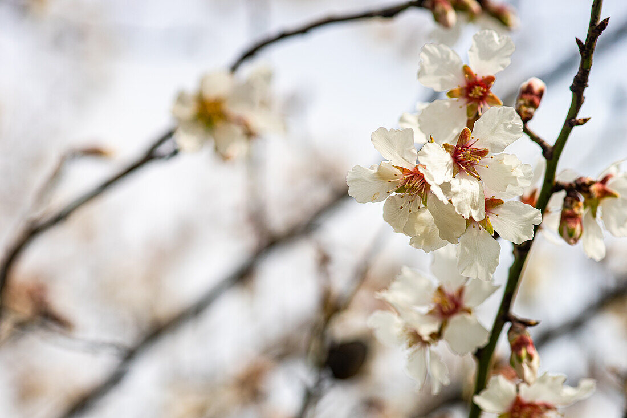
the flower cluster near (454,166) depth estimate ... 0.21 m
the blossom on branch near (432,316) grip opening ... 0.04 m
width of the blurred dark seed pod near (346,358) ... 0.02 m
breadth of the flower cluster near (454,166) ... 0.07 m
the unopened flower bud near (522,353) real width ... 0.01 m
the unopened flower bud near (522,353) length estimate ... 0.02 m
